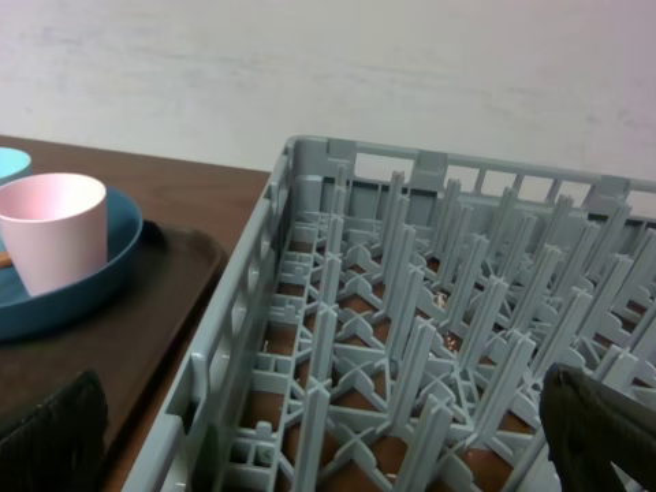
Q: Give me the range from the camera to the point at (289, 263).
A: 0.407 metres
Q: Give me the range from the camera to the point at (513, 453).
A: 0.265 metres
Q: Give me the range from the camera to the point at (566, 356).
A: 0.332 metres
